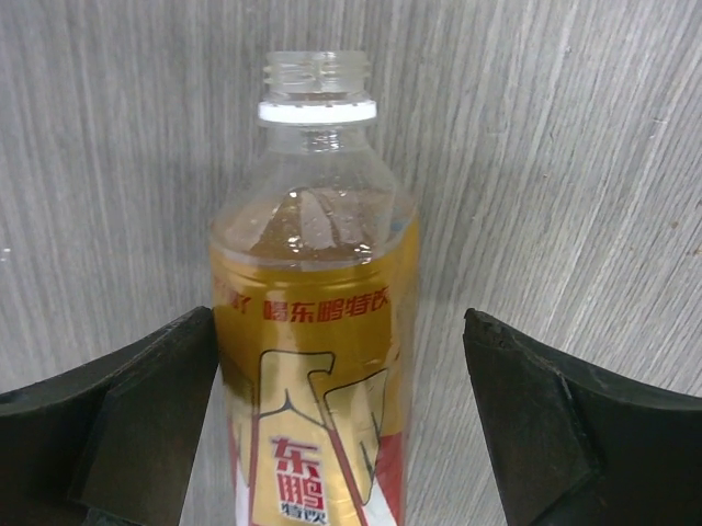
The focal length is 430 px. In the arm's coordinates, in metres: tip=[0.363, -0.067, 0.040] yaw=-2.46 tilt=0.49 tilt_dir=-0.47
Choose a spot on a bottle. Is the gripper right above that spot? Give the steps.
Bottle: pixel (313, 247)
Where the gripper would land: (342, 318)
Gap right in the picture: about 0.001 m
Gap up in the picture: about 0.041 m
Picture right, in the arm's axes = (cos(yaw), sin(yaw)) = (cos(-2.46), sin(-2.46)) = (-0.777, -0.630)
Picture up, in the arm's axes = (-sin(yaw), cos(yaw)) = (0.630, -0.777)
Move = gap right * picture right + gap up * picture up = 0.001 * (-0.777, -0.630) + 0.041 * (0.630, -0.777) = (0.025, -0.032) m
New position = tip + move = (0.363, -0.067) + (0.025, -0.032) = (0.388, -0.099) m
Distance to move = sqrt(0.025^2 + (-0.032)^2) = 0.041 m
Lined up (within 0.02 m)? 0.041 >= 0.02, so no
